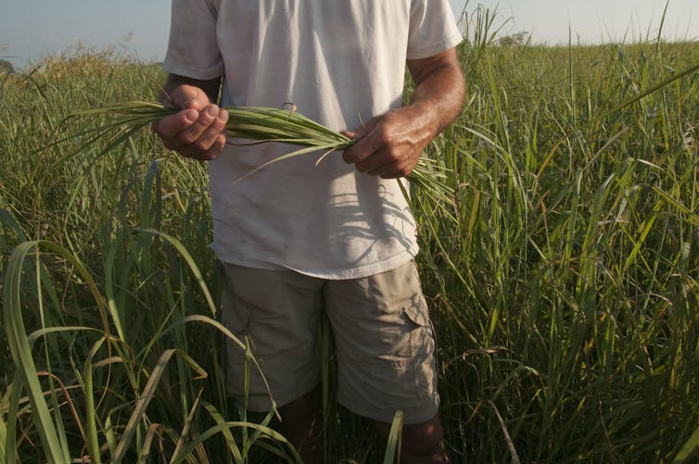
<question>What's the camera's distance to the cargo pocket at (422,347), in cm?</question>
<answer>The depth is 177.4 cm.</answer>
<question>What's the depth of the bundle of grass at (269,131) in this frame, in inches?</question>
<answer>It's about 62.7 in away.</answer>
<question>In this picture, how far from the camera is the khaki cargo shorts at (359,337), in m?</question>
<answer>I'd estimate 1.766 m.</answer>
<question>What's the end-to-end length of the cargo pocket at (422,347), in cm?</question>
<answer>Approximately 20.7 cm.</answer>
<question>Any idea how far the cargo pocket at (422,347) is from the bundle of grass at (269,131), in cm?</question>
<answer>Around 53.6 cm, point to point.</answer>
